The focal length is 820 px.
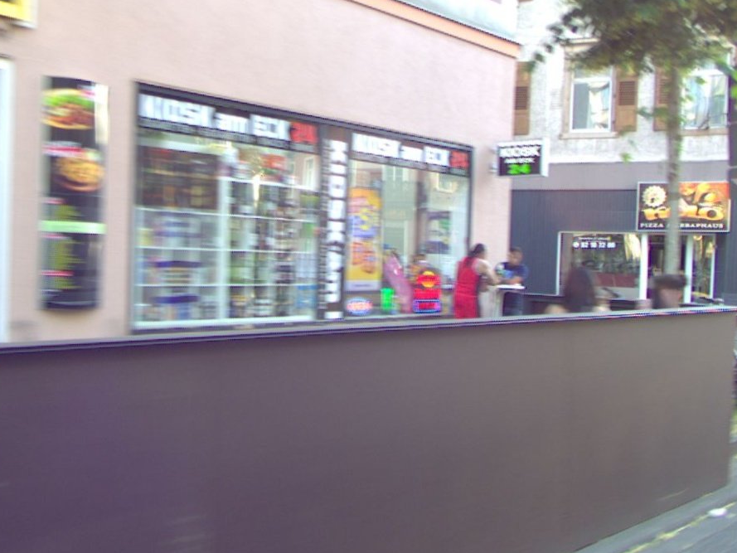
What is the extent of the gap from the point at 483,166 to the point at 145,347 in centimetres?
619

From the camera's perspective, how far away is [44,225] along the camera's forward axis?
263 inches

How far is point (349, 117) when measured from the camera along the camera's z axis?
9.82m

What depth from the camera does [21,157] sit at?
21.5ft

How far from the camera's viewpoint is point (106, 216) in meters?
7.27

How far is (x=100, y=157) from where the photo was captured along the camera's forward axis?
7098 millimetres

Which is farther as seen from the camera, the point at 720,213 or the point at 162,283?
the point at 720,213

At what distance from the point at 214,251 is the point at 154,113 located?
1.60m

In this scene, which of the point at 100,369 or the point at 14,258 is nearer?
the point at 14,258

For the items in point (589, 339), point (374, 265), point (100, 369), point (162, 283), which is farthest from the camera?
point (374, 265)

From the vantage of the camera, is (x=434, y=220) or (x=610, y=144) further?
(x=610, y=144)

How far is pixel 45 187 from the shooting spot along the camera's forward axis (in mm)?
6691

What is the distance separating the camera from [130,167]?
7.40m

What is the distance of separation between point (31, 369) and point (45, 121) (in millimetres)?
2071

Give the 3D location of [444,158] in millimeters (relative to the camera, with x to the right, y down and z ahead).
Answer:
(969, -1518, 11409)

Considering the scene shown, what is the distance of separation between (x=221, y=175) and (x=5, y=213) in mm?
2493

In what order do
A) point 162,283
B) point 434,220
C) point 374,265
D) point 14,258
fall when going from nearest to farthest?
point 14,258, point 162,283, point 374,265, point 434,220

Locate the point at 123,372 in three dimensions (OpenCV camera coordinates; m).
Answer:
(-2.28, 0.87, 7.44)

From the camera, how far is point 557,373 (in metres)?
4.49

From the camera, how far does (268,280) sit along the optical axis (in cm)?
895

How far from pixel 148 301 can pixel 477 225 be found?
5.67 m

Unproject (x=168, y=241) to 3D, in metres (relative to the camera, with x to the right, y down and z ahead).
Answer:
(-1.94, -0.33, 7.84)

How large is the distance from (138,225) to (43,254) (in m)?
1.09
